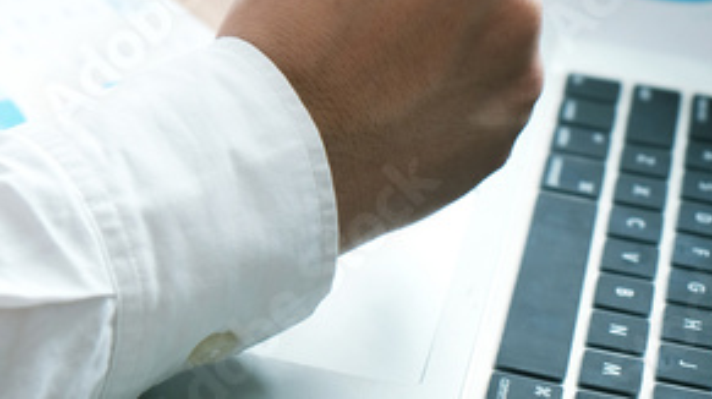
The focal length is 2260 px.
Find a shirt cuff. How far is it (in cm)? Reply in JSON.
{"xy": [201, 209], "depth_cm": 65.1}
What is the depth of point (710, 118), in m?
0.797
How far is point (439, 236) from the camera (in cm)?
74.7
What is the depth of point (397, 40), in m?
0.699
